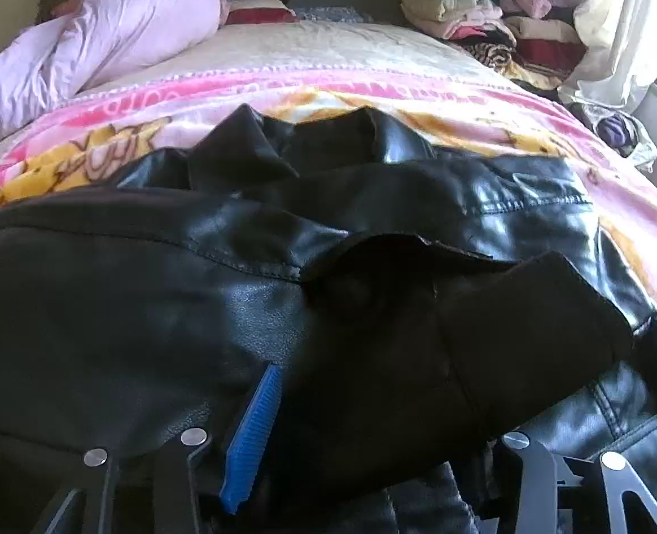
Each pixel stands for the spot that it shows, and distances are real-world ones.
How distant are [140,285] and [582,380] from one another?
0.551ft

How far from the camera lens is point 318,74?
1.614 ft

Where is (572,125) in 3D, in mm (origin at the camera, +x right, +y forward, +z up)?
(464, 513, 286)

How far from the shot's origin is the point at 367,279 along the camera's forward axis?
5.79 inches

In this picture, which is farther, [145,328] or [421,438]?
[145,328]

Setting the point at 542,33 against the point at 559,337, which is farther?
the point at 542,33

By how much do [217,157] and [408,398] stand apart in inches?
8.06

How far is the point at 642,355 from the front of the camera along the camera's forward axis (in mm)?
152

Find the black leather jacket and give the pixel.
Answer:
(411, 244)

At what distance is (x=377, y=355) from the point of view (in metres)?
0.122

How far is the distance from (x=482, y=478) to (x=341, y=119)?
310 mm

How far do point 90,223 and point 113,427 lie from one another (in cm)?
10.2

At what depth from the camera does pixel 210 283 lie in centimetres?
14.3

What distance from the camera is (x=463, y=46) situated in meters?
1.209

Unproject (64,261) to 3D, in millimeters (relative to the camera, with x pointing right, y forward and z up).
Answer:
(-127, 132, 5)

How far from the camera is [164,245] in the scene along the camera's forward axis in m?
0.149

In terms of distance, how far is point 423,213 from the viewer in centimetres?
19.2

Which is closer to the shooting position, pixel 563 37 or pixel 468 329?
pixel 468 329
